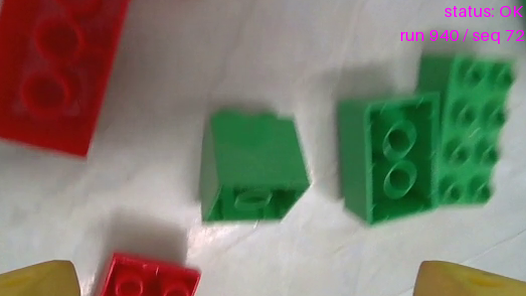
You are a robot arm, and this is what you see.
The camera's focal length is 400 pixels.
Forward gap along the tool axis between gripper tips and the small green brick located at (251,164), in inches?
Looks like 1.8 inches.
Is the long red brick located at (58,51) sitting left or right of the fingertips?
Easy: left.
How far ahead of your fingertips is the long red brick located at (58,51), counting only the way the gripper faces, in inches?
About 1.8 inches along the axis.
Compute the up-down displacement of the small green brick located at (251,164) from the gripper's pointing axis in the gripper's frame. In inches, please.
Looks like 0.2 inches up.
